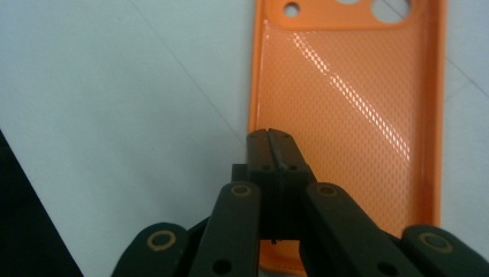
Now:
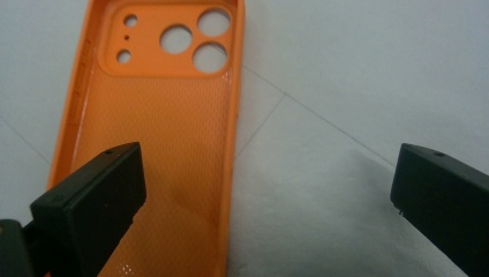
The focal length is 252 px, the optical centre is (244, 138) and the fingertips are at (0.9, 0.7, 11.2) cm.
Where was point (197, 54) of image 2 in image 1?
[374, 3]
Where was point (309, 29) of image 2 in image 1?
out of view
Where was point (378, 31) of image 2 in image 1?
out of view
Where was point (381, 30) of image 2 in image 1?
out of view
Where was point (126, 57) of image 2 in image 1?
[293, 9]
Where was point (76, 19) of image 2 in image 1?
out of view
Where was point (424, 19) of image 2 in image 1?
out of view
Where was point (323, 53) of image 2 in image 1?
out of view
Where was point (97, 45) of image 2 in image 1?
[264, 0]
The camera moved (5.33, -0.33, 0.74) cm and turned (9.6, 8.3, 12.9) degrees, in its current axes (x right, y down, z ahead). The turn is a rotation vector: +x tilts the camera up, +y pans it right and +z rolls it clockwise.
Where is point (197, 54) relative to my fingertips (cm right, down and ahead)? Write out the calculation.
In image 1: (374, 3)
Lens distortion: small
Corrected for the turn = (374, 3) rotated by (-9.6, -8.3, -12.9) degrees = (299, 40)
Parallax in x = 299 - 197 = 102 px
Pixels from centre = 299 - 244 = 55 px
Depth = (focal length * move right - pixels from centre * move ahead) / parallax = (252 * 5.33 - 55 * 0.74) / 102 = (1343.16 - 40.7) / 102 = 1302.46 / 102 = 12.8 cm
Right of the camera = (x - centre x) * depth / focal length = (197 - 244) * 12.8 / 252 = -2.4 cm
Down from the camera = (y - centre y) * depth / focal length = (54 - 138) * 12.8 / 252 = -4.3 cm
From the fingertips = (right, down, depth) - fingertips = (-2.4, -4.3, 12.8) - (0.9, 0.7, 11.2) = (-3.3, -5.0, 1.6) cm
Between the fingers? no
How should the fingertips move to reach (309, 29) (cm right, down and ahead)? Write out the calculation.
In image 1: out of view, so can't triangulate
Depth by eye ~ 12.2 cm
Right of the camera = (x - centre x) * depth / focal length = (309 - 244) * 12.2 / 252 = 3.1 cm
Down from the camera = (y - centre y) * depth / focal length = (29 - 138) * 12.2 / 252 = -5.3 cm
From the fingertips = (right, down, depth) - fingertips = (3.1, -5.3, 12.2) - (0.9, 0.7, 11.2) = (2.2, -6.0, 1.0) cm
Between the fingers? no
